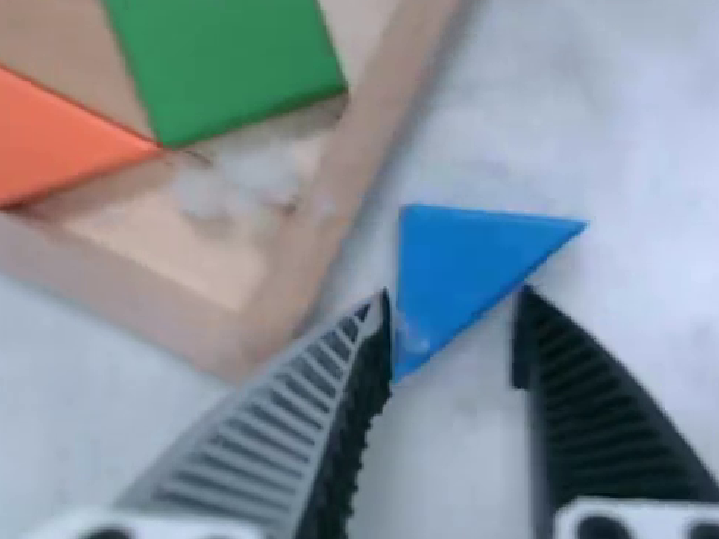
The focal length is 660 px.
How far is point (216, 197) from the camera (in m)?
0.13
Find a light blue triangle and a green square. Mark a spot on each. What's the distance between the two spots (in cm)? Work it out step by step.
Light blue triangle: at (467, 265), depth ≈ 11.3 cm
Green square: at (217, 13), depth ≈ 11.9 cm
Gap in the image plane ≈ 6.3 cm
Depth gap = 11.9 - 11.3 = 0.6 cm
Distance = √(gap in the image plane² + depth gap²) = √(6.3² + 0.6²) = 6.3 cm
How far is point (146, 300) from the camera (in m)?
0.13
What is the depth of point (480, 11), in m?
0.12
